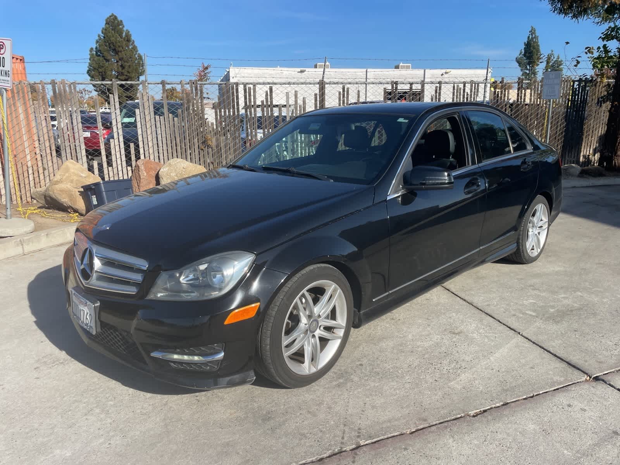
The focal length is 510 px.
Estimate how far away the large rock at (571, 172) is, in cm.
1057.0
